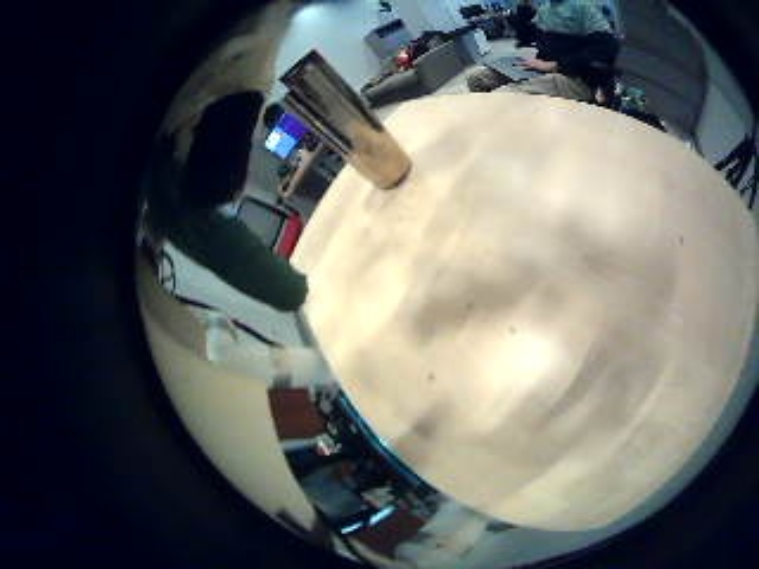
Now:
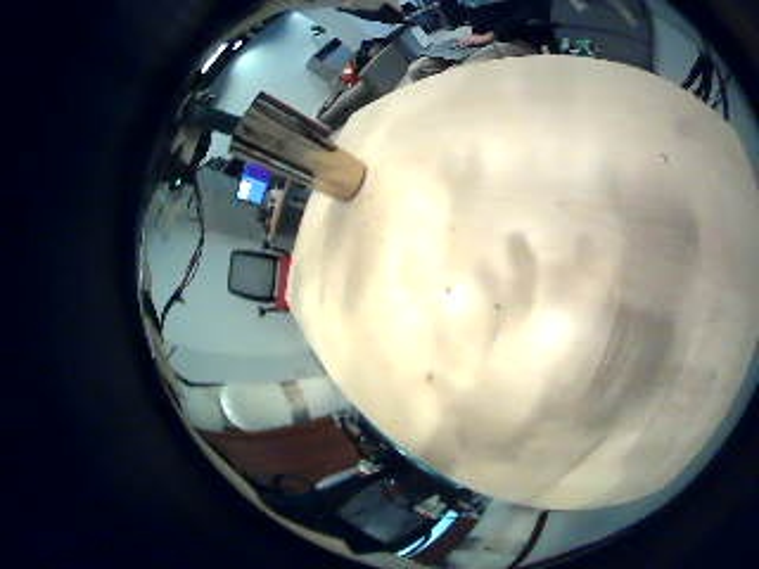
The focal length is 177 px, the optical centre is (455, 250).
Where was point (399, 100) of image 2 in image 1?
[456, 106]
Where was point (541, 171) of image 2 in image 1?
[567, 220]
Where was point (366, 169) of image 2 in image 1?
[410, 164]
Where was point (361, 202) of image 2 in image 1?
[396, 196]
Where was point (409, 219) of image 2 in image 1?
[438, 225]
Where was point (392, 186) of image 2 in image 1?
[428, 189]
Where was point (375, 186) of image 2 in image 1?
[415, 184]
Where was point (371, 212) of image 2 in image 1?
[404, 209]
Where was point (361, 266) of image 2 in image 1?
[380, 254]
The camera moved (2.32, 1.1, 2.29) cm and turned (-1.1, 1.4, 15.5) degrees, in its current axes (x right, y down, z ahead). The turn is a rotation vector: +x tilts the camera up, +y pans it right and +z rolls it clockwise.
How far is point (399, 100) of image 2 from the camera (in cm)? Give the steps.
Same point in image 1: (456, 106)
Lens distortion: too large to triangulate
Depth ≈ 37.4 cm
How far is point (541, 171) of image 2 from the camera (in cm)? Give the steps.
Same point in image 1: (567, 220)
Lens distortion: too large to triangulate
Depth ≈ 17.9 cm
